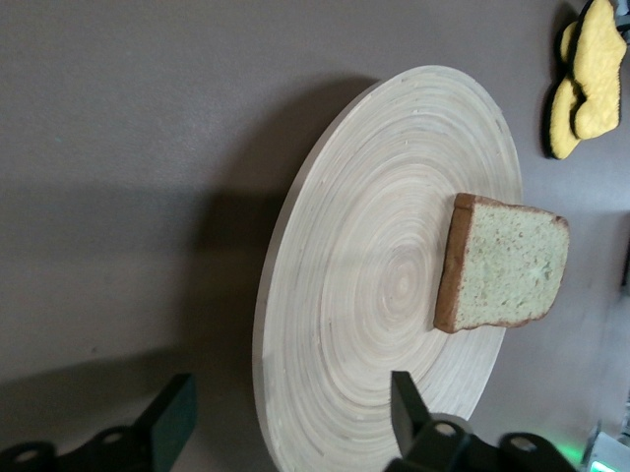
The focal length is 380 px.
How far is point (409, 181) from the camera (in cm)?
27.0
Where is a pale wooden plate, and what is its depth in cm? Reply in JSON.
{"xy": [352, 269], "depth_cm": 24.6}
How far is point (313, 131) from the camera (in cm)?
22.8
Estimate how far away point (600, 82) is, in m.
0.492
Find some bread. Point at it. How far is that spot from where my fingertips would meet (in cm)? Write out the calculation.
Where the fingertips would meet: pixel (294, 384), depth ≈ 16.4 cm
Bread: pixel (506, 250), depth ≈ 32.6 cm
Forward = object depth - fingertip depth = 32.6 - 16.4 = 16.2 cm
Right of the fingertips ≈ 17.2 cm
Down from the fingertips ≈ -5.4 cm
Distance = √(forward² + right² + down²) = √(16.2² + 17.2² + (-5.4)²) = 24.2 cm
